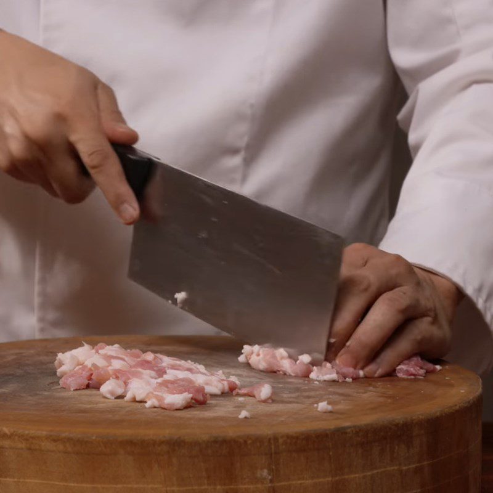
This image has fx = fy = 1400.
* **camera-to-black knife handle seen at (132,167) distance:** 1.17m
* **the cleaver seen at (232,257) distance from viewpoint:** 1.17m
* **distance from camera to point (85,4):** 1.33m
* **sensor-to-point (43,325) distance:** 1.35m
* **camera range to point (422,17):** 1.41m
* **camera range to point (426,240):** 1.25m
